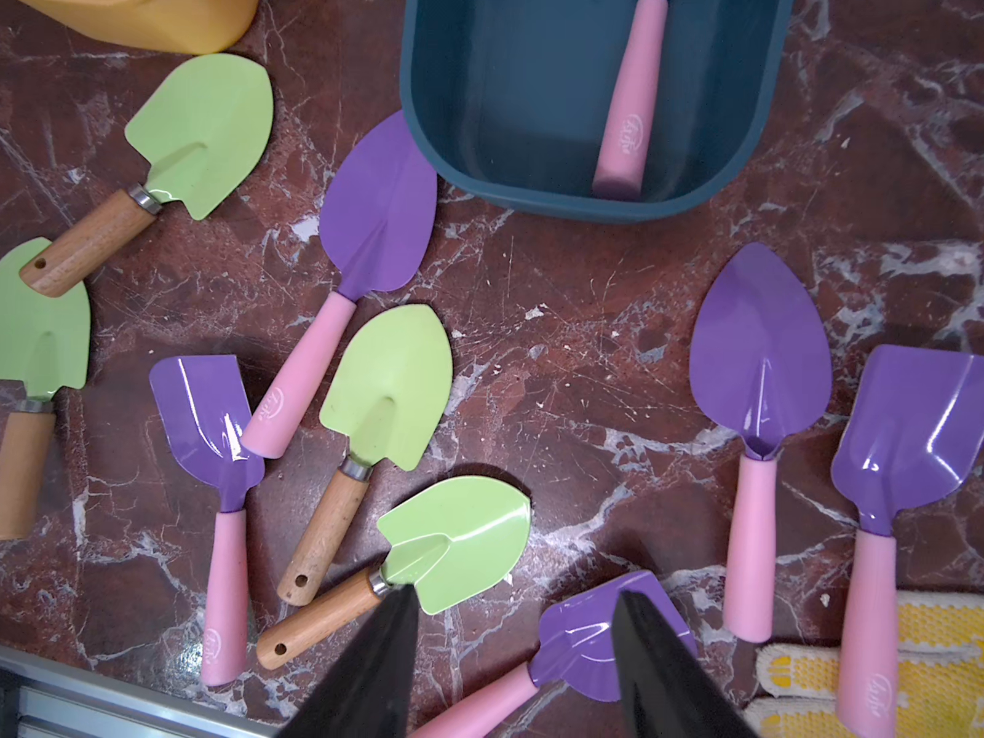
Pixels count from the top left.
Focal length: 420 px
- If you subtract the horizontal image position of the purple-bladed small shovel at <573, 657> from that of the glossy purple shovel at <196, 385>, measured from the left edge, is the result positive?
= no
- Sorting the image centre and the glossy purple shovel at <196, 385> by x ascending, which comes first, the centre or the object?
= the object
